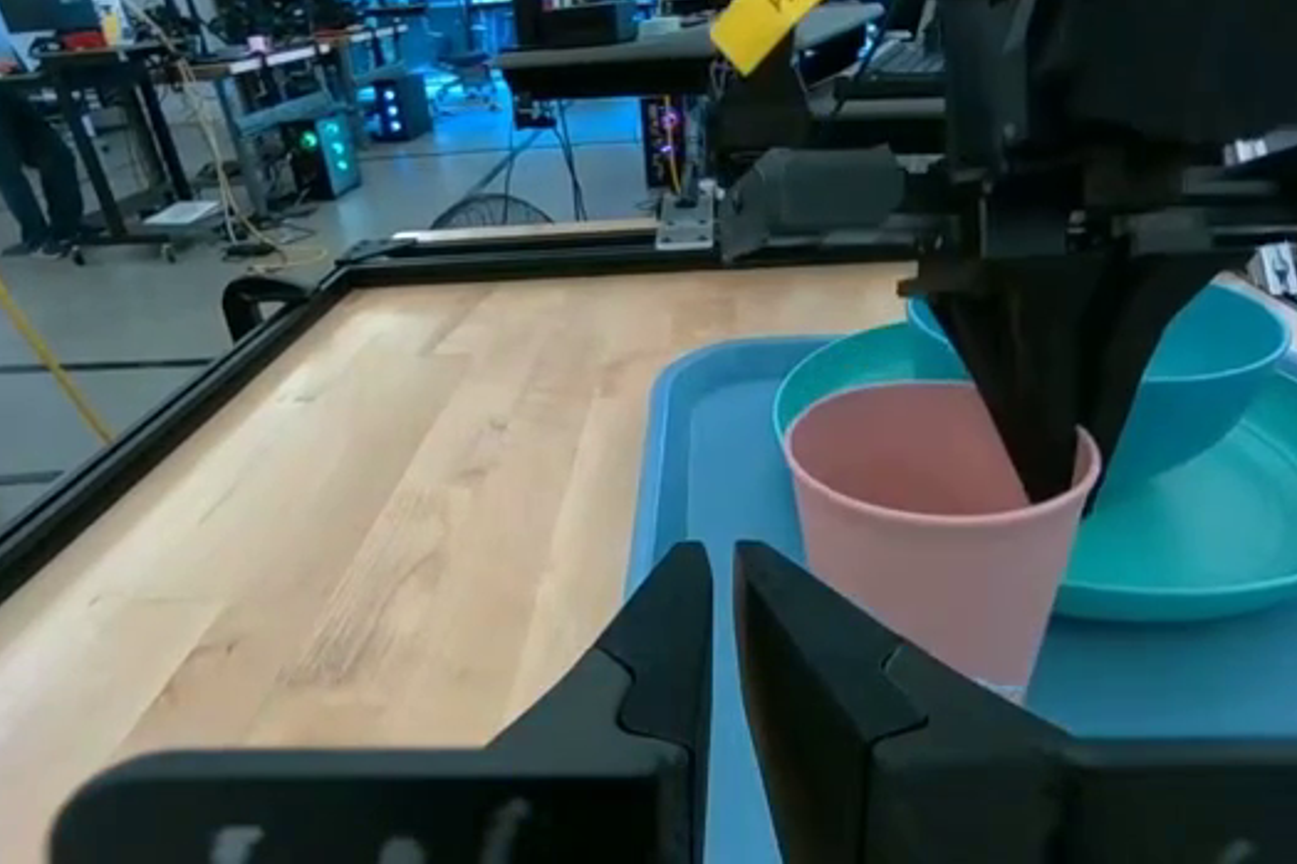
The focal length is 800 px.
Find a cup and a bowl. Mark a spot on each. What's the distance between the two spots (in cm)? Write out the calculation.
Cup: pixel (936, 545), depth ≈ 19.0 cm
Bowl: pixel (1228, 335), depth ≈ 34.8 cm
Difference across the image ≈ 20.0 cm
Depth difference = 34.8 - 19.0 = 15.8 cm
Total distance = √(difference across the image² + depth difference²) = √(20.0² + 15.8²) = 25.5 cm
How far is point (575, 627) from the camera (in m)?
0.330
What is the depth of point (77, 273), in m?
3.604
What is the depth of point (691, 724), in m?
0.062
